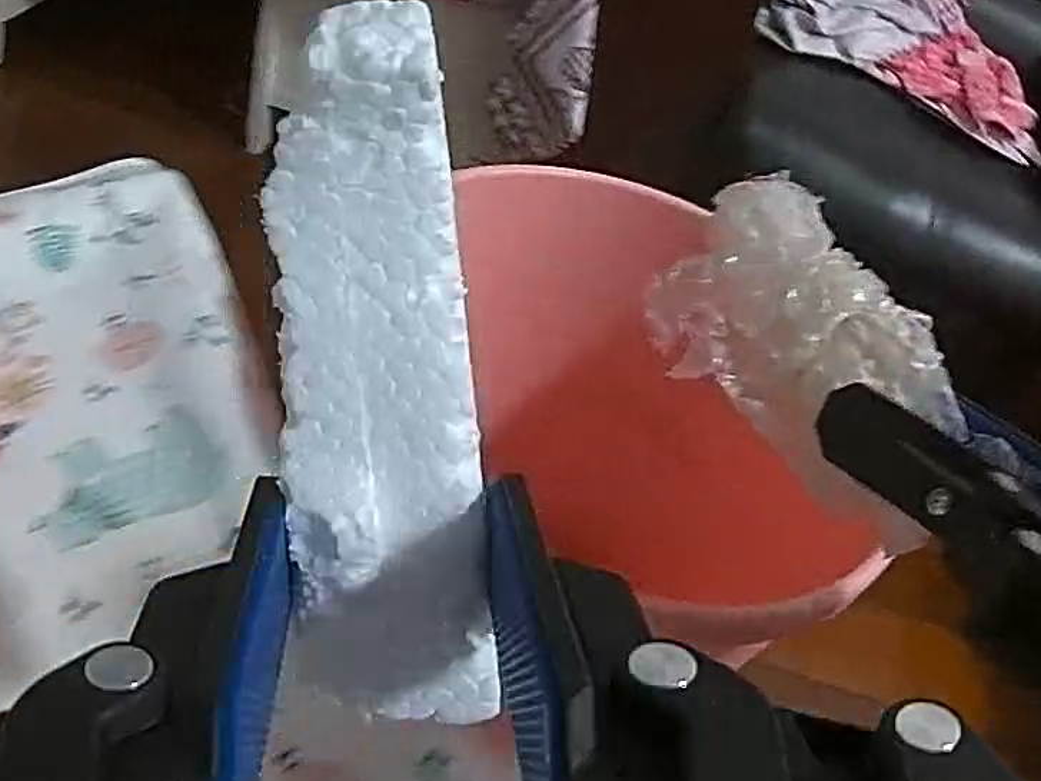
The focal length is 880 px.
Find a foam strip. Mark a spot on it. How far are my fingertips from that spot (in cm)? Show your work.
Where the fingertips would meet: pixel (392, 513), depth ≈ 13.1 cm
Foam strip: pixel (381, 438), depth ≈ 11.6 cm
Forward = object depth − fingertip depth = 11.6 − 13.1 = -1.5 cm
Right of the fingertips ≈ -0.2 cm
Down from the fingertips ≈ -1.4 cm
Distance = √(forward² + right² + down²) = √((-1.5)² + (-0.2)² + (-1.4)²) = 2.1 cm
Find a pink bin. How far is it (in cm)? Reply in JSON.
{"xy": [651, 477], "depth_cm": 43.0}
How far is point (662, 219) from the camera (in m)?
0.381
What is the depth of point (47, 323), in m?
0.304
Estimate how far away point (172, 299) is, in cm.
31.5
